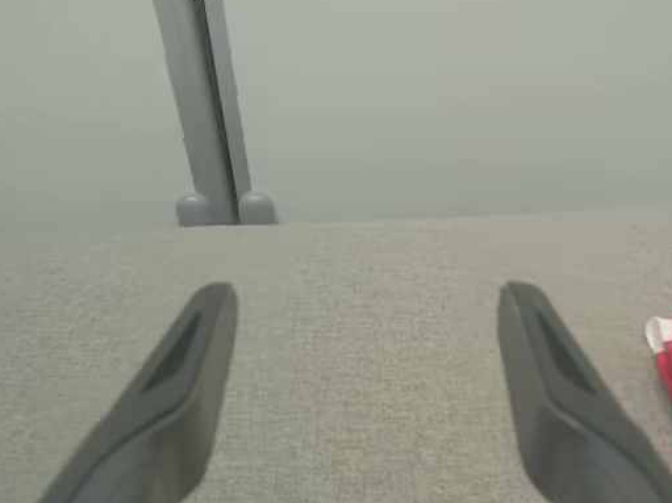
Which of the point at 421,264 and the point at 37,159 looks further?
the point at 37,159

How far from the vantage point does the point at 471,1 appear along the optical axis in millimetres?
617

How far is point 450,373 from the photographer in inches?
10.54

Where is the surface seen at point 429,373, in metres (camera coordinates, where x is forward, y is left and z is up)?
(0.268, -0.038, -0.051)

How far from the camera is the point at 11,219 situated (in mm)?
777

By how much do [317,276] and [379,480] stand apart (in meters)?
0.14

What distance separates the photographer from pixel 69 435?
9.74 inches

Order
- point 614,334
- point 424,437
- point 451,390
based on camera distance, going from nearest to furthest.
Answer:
1. point 424,437
2. point 451,390
3. point 614,334

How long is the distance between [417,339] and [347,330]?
33mm

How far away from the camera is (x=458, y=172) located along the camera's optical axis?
2.338ft

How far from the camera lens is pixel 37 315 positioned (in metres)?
0.33

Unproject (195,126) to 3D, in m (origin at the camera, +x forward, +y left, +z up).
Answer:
(0.712, 0.155, 0.137)

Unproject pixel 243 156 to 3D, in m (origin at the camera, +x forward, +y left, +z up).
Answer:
(0.723, 0.103, 0.105)

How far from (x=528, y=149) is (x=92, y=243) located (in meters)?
0.47

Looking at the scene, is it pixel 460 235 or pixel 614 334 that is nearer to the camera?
pixel 614 334

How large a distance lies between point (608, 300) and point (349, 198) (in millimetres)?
454

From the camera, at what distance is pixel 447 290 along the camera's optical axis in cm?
32.4

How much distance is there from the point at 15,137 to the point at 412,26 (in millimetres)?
450

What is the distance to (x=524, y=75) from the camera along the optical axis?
651 mm

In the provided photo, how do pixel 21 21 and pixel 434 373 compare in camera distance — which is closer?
pixel 434 373

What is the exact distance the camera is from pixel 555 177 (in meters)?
0.71

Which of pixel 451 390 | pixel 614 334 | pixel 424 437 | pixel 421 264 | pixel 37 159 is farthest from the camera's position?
pixel 37 159

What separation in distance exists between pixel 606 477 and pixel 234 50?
0.65 m
